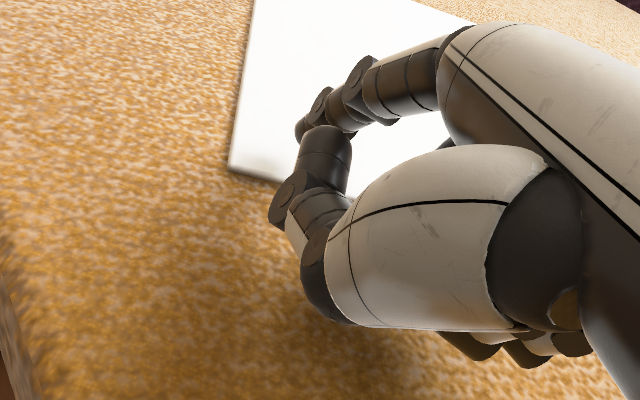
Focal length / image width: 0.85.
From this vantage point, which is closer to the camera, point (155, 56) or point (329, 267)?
point (329, 267)

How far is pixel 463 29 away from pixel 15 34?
10.86 inches

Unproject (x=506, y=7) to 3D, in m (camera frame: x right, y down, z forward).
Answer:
(0.295, -0.305, 0.864)

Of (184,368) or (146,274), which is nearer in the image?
(184,368)

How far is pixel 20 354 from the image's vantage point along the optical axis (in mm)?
190

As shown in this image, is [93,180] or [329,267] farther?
[93,180]

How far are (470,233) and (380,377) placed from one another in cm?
13.4

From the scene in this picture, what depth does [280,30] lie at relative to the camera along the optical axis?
45.2 cm

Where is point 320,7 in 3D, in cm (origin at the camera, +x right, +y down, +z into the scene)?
(0.0, -18.8, 53.2)

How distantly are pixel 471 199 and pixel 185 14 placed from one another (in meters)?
0.378

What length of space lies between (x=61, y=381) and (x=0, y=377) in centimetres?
88.0

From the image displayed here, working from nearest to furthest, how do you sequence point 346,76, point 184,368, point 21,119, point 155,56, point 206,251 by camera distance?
point 184,368 < point 206,251 < point 21,119 < point 155,56 < point 346,76

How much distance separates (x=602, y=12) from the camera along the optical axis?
1165 millimetres

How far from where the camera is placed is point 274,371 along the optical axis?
0.206 m

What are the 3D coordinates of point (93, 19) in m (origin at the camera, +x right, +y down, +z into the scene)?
(-0.153, -0.122, 0.369)

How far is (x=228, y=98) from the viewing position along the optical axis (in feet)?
1.147

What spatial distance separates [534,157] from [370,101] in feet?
0.382

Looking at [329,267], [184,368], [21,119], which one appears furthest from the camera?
[21,119]

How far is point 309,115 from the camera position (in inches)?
10.47

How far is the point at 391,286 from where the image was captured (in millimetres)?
122

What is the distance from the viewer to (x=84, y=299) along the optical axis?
0.201 metres

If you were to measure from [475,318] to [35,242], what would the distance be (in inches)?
6.93

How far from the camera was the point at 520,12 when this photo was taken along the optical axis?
0.872 metres
